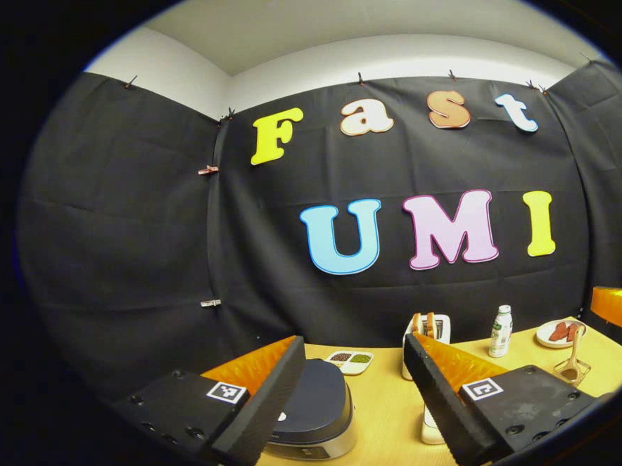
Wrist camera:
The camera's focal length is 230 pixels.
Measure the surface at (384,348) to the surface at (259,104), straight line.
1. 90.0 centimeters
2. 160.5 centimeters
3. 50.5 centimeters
2. 160.5 centimeters

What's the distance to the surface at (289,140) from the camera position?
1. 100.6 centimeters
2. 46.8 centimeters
1. 100.6 centimeters

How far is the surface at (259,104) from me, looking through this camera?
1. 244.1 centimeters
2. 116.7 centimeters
2. 116.7 centimeters

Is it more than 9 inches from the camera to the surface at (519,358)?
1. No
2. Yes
2. Yes

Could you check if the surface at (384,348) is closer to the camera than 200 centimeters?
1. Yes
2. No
1. Yes

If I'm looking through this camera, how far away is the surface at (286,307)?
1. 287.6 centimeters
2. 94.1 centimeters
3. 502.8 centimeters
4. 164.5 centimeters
2. 94.1 centimeters

